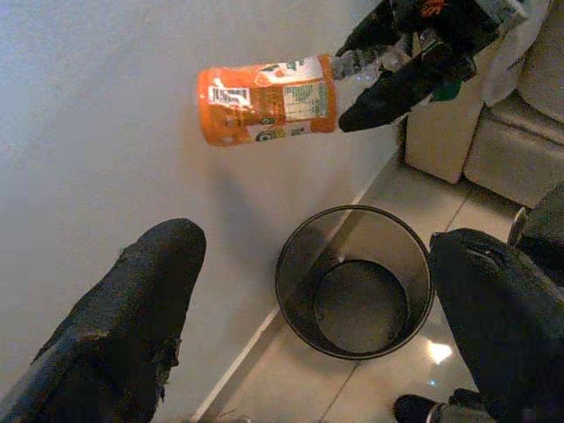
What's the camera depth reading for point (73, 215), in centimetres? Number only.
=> 30.3
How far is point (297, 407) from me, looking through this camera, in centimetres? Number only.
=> 75.9
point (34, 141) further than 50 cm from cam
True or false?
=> False
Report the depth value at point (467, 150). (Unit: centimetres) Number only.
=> 77.3
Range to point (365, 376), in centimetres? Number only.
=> 76.0
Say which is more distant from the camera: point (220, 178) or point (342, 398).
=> point (342, 398)
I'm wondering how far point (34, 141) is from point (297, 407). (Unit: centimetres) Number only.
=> 70.7
